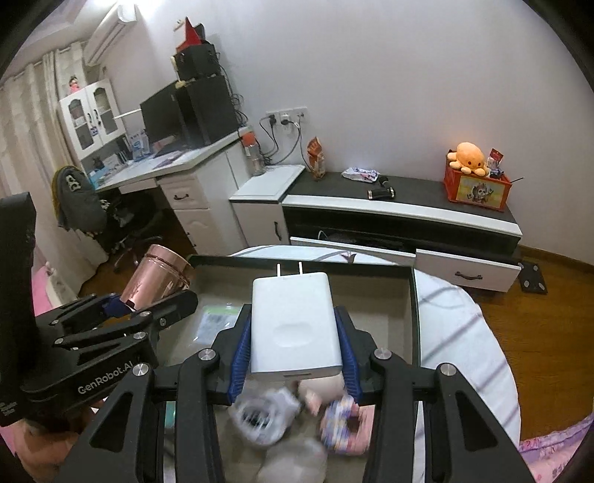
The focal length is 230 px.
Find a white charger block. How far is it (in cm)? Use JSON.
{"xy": [296, 344], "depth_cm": 8.9}
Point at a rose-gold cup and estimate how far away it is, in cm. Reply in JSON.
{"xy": [162, 274], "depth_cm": 14.9}
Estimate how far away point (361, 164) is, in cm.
114.3
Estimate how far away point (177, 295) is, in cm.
14.2
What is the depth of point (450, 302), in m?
0.221
